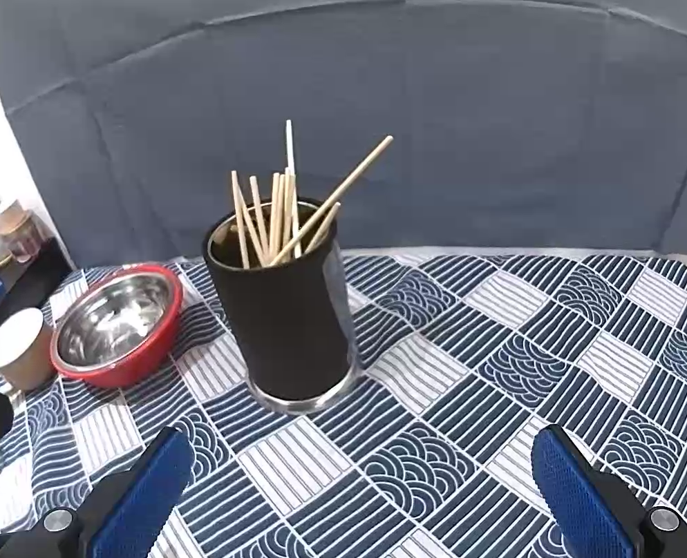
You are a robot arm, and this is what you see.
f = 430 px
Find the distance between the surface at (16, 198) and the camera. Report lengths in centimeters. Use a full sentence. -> From the lens, the surface at (16, 198) is about 53.9 cm away.
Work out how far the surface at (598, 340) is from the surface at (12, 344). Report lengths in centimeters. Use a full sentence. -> The distance from the surface at (598, 340) to the surface at (12, 344) is 68.7 cm.
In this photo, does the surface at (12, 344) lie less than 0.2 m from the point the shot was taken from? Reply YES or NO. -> NO.
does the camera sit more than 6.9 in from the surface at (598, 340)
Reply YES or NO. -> YES.
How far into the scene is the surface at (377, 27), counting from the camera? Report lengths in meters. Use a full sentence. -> From the viewpoint of this photo, the surface at (377, 27) is 0.372 m away.
